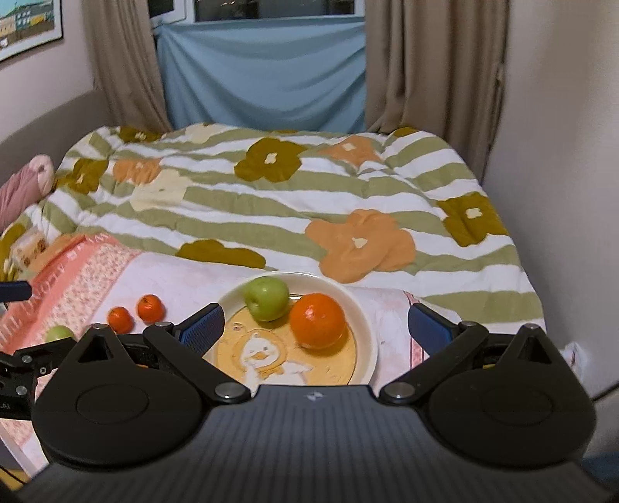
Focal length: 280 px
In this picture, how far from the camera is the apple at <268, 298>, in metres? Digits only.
0.318
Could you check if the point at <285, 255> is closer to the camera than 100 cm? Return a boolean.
True
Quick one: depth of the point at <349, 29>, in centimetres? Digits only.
110.8
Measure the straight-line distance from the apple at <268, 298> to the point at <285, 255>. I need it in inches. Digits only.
14.6
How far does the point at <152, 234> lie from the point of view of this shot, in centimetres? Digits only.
78.2
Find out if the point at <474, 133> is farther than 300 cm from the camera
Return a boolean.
False
